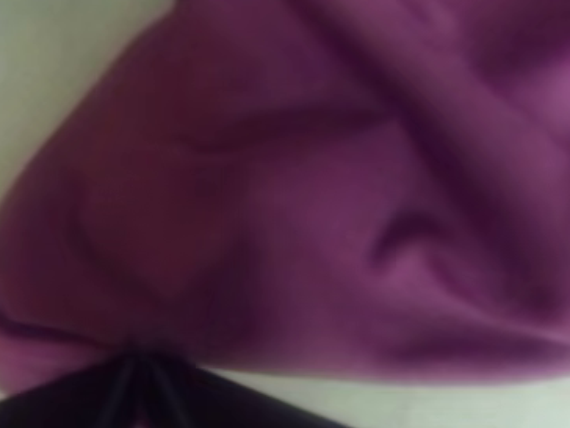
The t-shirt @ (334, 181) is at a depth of 11.9 cm.
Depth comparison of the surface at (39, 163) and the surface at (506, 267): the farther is the surface at (39, 163).
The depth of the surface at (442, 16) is 12.5 cm.
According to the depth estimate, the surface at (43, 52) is 14.5 cm from the camera.
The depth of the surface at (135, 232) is 12.1 cm.
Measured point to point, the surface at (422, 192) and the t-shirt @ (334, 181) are 2.0 cm apart.
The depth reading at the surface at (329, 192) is 11.8 cm.
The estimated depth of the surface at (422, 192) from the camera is 11.8 cm.
